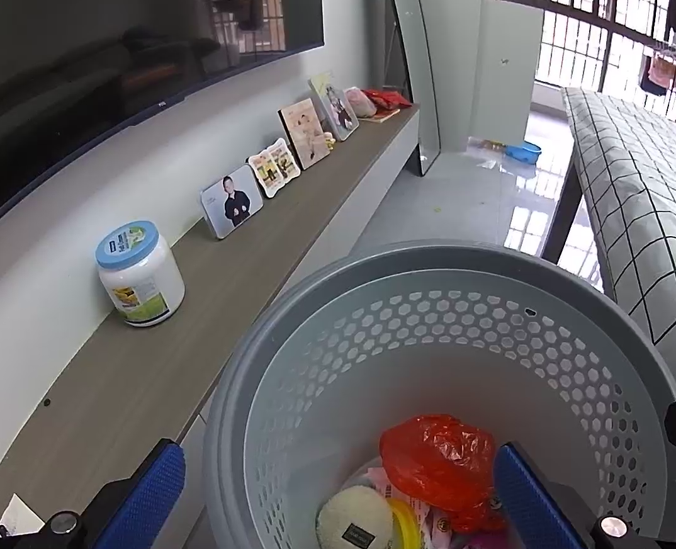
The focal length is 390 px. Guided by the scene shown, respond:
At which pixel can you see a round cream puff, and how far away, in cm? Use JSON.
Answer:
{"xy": [354, 534], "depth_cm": 26.6}

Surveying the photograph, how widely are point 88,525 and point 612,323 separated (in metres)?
0.27

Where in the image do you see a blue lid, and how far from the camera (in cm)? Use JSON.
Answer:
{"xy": [128, 244], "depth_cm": 57.9}

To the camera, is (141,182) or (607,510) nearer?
(607,510)

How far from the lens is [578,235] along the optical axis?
1.49 metres

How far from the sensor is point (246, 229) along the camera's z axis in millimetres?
857

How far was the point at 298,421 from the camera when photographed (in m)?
0.24

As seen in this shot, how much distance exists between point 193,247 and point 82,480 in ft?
1.76

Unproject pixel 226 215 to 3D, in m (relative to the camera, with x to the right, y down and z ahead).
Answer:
(-0.247, -0.137, 0.833)

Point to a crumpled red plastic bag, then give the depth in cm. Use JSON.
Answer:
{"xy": [433, 462], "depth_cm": 26.1}

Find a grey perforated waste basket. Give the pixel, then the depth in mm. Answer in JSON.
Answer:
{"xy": [464, 267], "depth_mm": 249}

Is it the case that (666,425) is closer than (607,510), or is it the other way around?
(666,425)

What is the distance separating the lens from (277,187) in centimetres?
97.8

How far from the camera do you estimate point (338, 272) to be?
0.746ft

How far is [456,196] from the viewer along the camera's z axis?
1.74 m

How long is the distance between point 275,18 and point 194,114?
1.100 ft

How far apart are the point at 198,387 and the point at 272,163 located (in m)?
0.63

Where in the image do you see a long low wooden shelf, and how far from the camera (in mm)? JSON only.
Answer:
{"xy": [213, 317], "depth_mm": 647}

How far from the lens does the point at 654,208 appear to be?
266mm

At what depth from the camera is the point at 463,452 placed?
0.848 feet

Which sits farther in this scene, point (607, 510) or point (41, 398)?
point (41, 398)

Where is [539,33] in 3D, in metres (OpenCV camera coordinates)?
(1.060, -1.360, 1.580)
